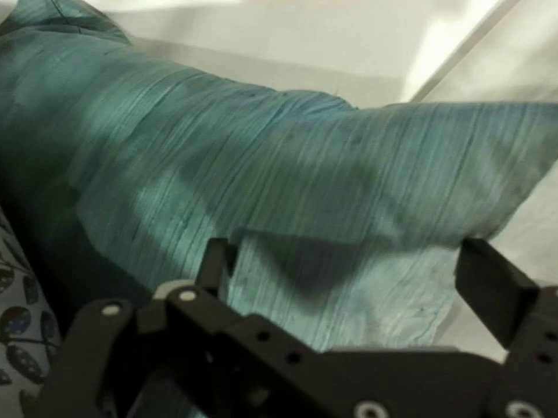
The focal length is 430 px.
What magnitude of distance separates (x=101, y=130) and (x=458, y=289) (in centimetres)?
17.5

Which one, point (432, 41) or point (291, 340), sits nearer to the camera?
point (291, 340)

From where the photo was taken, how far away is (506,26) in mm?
333

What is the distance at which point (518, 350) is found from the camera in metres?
0.088

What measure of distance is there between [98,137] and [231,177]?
0.082 m

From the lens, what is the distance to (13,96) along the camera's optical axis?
9.77 inches

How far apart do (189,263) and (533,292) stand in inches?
4.59

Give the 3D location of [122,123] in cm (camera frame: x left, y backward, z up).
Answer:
(7.5, -20.3, 4.1)

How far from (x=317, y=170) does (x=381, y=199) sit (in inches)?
1.02

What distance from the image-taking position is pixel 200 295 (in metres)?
0.114

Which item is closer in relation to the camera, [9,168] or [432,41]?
[9,168]

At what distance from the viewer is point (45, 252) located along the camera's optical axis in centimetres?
20.6

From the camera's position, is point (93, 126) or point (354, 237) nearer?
point (354, 237)

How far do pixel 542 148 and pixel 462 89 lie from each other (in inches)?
9.41

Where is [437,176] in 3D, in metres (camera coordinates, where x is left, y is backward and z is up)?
(-0.053, -0.145, 0.011)

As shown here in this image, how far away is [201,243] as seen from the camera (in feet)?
0.550

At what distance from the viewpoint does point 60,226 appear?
0.668ft

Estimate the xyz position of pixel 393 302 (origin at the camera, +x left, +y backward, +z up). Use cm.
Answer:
(-4.3, -16.1, -3.5)

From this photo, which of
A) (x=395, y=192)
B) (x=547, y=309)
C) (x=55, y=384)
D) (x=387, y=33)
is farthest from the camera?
(x=387, y=33)

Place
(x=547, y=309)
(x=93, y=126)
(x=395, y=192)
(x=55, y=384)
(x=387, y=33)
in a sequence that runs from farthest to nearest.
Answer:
(x=387, y=33)
(x=93, y=126)
(x=395, y=192)
(x=547, y=309)
(x=55, y=384)

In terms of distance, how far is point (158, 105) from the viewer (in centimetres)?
20.2

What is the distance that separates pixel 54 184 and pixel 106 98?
52 mm

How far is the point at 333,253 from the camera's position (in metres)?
0.153
